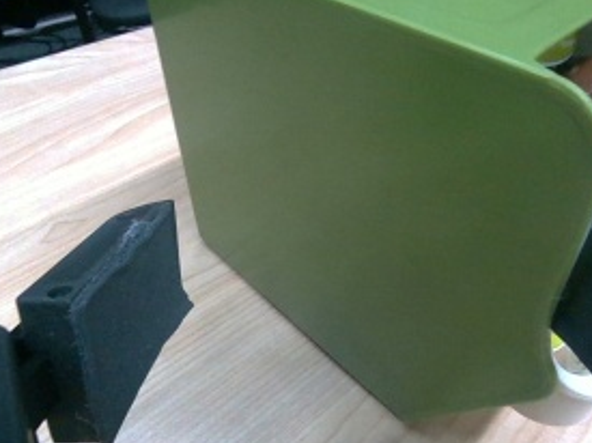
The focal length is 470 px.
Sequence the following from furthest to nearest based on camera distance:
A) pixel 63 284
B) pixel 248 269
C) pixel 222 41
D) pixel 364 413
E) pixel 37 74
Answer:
1. pixel 37 74
2. pixel 248 269
3. pixel 364 413
4. pixel 222 41
5. pixel 63 284

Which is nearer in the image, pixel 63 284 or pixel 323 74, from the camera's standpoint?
pixel 63 284

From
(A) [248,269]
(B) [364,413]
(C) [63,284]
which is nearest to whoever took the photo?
(C) [63,284]

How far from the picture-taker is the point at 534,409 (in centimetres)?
11.4

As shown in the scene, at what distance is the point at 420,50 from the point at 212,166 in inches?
4.11

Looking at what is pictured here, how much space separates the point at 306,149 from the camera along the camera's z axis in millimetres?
122

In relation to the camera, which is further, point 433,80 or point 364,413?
point 364,413

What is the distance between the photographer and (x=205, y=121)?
6.22 inches

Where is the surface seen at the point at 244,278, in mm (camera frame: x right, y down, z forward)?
(-22, 24, 200)

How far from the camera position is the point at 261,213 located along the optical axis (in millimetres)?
159

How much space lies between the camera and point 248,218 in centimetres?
16.8

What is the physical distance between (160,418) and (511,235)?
0.13 metres

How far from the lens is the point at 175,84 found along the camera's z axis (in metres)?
0.16

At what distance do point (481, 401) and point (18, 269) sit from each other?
19.4 cm

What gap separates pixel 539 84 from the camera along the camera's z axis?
6.8 cm

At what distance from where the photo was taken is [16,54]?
5.625 ft

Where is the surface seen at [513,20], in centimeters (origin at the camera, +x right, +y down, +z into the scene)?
(4.0, -3.7, 8.2)

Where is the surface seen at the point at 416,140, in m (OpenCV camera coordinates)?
(0.024, -0.016, 0.092)

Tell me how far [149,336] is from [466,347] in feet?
0.23

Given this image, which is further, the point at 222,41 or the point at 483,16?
the point at 222,41

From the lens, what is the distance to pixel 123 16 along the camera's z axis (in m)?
0.92

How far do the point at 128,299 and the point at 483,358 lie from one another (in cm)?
7.9

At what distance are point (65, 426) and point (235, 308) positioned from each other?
4.79 inches
